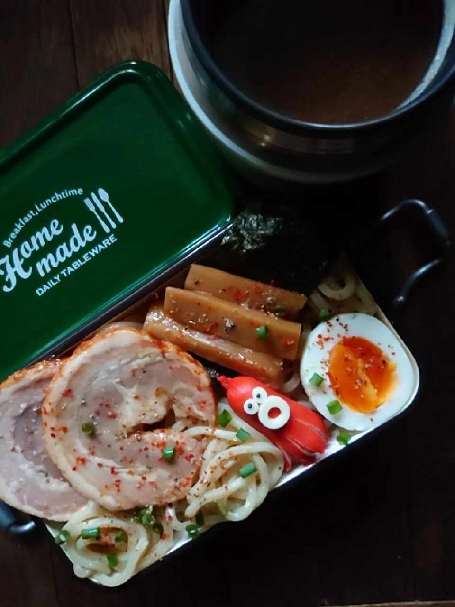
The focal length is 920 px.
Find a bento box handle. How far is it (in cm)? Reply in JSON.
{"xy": [433, 231], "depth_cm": 39.2}
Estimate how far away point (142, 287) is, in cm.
38.5
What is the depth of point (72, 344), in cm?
39.2
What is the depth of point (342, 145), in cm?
32.2
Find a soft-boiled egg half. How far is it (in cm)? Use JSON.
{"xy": [357, 371], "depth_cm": 38.1}
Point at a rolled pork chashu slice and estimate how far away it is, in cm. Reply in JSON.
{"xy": [119, 417], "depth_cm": 39.2}
